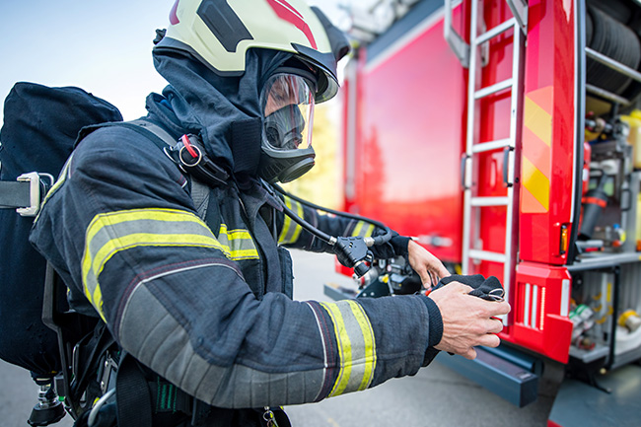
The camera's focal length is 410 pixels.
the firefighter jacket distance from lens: 25.2 inches
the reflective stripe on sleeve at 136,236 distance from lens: 24.5 inches
